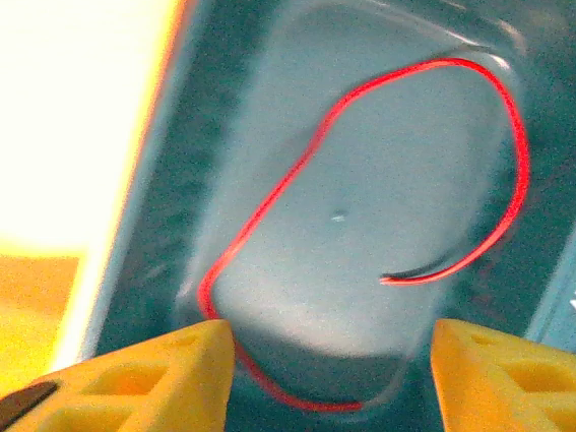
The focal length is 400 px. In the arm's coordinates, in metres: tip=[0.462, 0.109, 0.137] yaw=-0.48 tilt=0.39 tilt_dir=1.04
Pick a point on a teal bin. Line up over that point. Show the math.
Teal bin: pixel (407, 185)
Going straight down, the gripper lands at: (326, 241)
Offset right in the image: about 0.042 m
Offset up in the image: about 0.029 m
Image right, in the arm's axes = (cos(yaw), sin(yaw)) = (cos(-0.48), sin(-0.48)) = (0.887, -0.462)
Image up, in the arm's axes = (-sin(yaw), cos(yaw)) = (0.462, 0.887)
Move = offset right * image right + offset up * image up = 0.042 * (0.887, -0.462) + 0.029 * (0.462, 0.887) = (0.051, 0.006) m
Goal = tip + move = (0.462, 0.109) + (0.051, 0.006) = (0.513, 0.115) m
Length of the move = sqrt(0.051^2 + 0.006^2) = 0.051 m
Lined up to begin with (within 0.02 m)? 0.051 >= 0.02, so no
